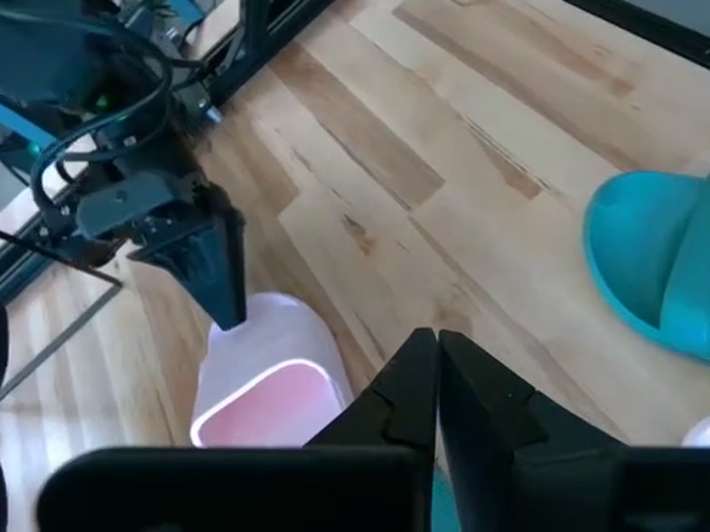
Prompt: distance from camera to pixel (614, 183)? Tell me briefly.
Response: Maybe 10.8 inches.

Prompt: When you look at this photo, can you tell me which of the two, pixel (184, 423) or pixel (617, 96), is positioned farther away from the camera that took it? Tell me briefly.
Response: Pixel (184, 423) is the more distant one.

Prompt: the depth at pixel (562, 311)? Tell me briefly.
Response: The camera is 11.5 inches from pixel (562, 311).

